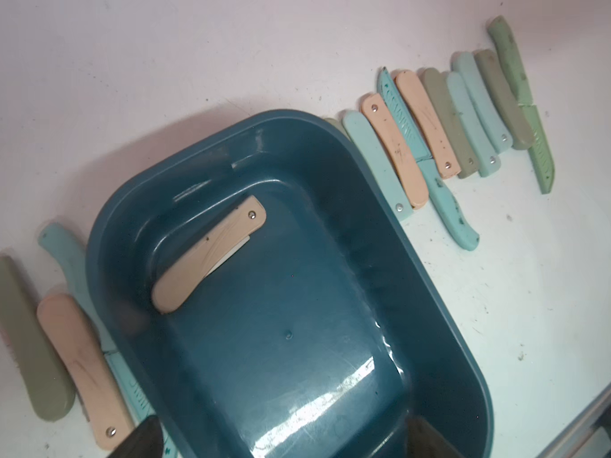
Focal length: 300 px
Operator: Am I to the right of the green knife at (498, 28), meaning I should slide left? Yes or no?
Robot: No.
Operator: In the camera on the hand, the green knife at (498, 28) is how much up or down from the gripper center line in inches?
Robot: 5.9 up
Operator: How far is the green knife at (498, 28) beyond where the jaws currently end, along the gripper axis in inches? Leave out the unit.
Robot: 11.9
